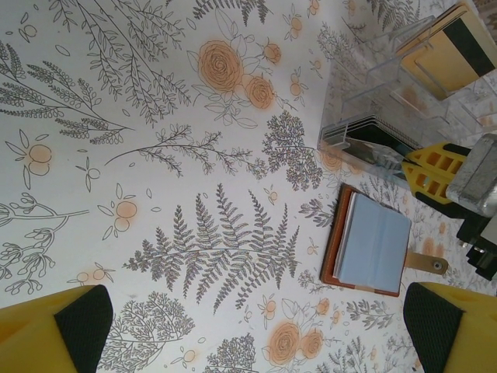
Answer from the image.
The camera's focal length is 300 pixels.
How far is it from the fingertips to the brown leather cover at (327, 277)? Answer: It measures 0.235 metres.
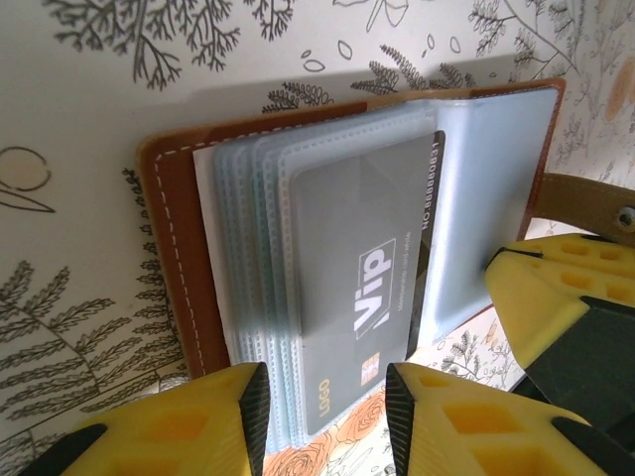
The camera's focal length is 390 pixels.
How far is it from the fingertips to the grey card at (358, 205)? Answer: It measures 0.043 metres.
